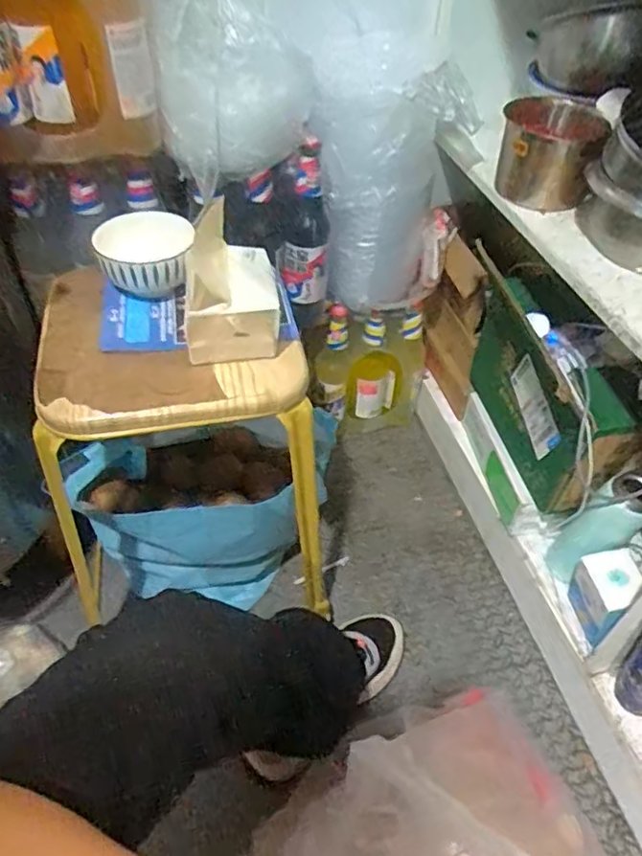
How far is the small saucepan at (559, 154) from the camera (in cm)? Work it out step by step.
Endpoints: (550, 95), (550, 212)
True size: about 15.3 cm
Size in pixels = 212 - 95 = 117 px
Focal length: about 620 px
Depth = focal length * true size / size in pixels = 620 * 15.3 / 117 = 81.1 cm
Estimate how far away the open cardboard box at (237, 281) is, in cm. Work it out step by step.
Endpoints: (220, 197), (220, 363)
True size: about 17.0 cm
Size in pixels = 363 - 197 = 166 px
Depth = focal length * true size / size in pixels = 620 * 17.0 / 166 = 63.5 cm
